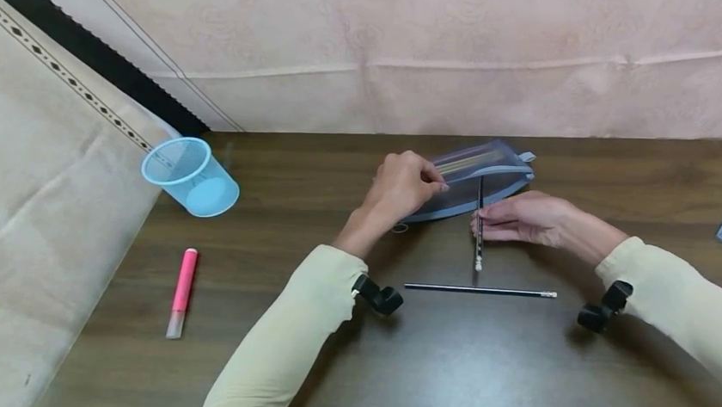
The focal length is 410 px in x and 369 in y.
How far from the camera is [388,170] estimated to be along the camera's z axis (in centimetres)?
47.7

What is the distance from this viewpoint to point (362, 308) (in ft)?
1.702

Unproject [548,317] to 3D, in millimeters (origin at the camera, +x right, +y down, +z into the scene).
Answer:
(223, 151, 458)

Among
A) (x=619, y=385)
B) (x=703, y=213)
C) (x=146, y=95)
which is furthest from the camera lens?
(x=146, y=95)

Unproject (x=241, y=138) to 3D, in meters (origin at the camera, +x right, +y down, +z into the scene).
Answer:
(-0.207, -0.127, 0.758)

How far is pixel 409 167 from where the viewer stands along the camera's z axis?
1.547 ft

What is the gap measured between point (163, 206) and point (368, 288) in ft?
1.405

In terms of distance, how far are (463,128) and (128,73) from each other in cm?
48.9

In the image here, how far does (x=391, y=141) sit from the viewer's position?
70.8cm

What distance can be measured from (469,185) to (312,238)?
0.805 feet

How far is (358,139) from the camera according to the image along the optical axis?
718 millimetres

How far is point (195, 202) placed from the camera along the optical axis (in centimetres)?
66.8

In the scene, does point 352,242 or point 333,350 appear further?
point 333,350

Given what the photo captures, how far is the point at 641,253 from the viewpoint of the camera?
35.5 centimetres

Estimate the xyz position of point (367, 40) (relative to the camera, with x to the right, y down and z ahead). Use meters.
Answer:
(0.009, -0.226, 0.517)

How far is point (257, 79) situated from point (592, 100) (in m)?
0.472

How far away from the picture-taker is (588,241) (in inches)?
15.99

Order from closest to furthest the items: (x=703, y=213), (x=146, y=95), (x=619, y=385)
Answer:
(x=619, y=385)
(x=703, y=213)
(x=146, y=95)

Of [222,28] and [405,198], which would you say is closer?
[405,198]

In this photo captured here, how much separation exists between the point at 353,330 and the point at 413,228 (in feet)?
0.580

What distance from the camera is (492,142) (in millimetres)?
621

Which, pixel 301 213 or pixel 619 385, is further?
pixel 301 213

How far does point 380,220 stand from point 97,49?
1.469 ft
